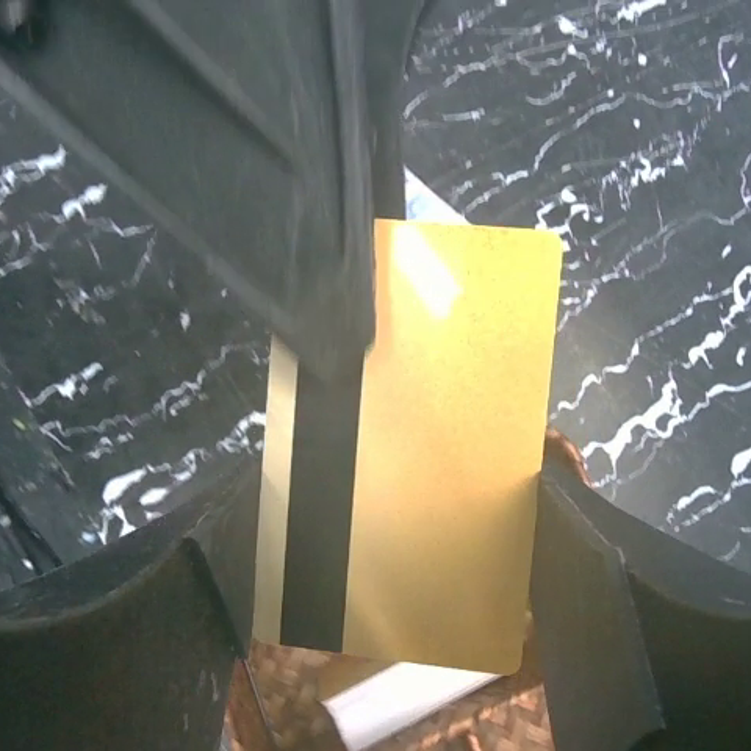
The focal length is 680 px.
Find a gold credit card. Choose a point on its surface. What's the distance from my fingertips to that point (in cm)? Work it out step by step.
Where the fingertips would meet: pixel (368, 463), depth ≈ 14.9 cm
Gold credit card: pixel (401, 468), depth ≈ 12.9 cm
Ahead = object depth - fingertip depth = 12.9 - 14.9 = -2.0 cm
Right of the fingertips ≈ 0.7 cm
Down from the fingertips ≈ -0.1 cm
Total distance = √(ahead² + right² + down²) = √((-2.0)² + 0.7² + (-0.1)²) = 2.1 cm
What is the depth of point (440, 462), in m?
0.13
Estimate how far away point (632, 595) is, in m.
0.07
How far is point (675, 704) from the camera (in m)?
0.06
